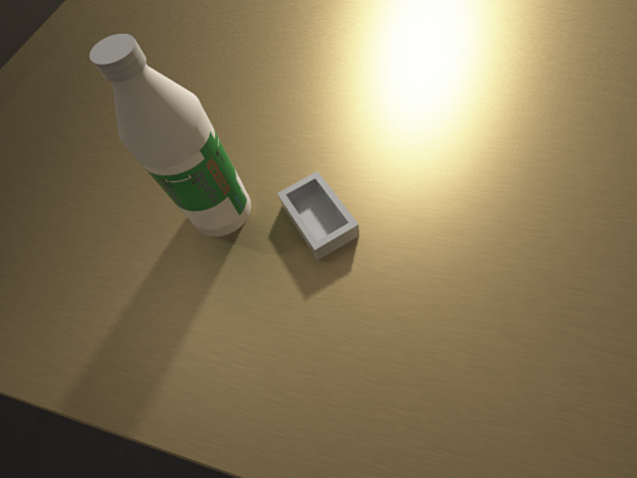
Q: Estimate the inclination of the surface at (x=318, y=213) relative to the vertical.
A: around 90 deg
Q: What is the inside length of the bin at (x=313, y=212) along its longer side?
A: around 64 mm
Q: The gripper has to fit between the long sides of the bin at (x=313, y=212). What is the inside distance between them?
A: around 35 mm
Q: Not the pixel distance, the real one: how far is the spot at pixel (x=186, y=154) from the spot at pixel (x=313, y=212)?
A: around 139 mm
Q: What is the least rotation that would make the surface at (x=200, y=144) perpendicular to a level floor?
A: around 0 deg
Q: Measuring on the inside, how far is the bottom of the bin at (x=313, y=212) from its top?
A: around 16 mm
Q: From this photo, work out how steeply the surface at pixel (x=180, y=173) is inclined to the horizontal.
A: around 90 deg
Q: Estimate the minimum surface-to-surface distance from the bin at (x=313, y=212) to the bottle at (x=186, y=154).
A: around 34 mm
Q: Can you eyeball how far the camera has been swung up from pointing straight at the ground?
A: around 29 deg
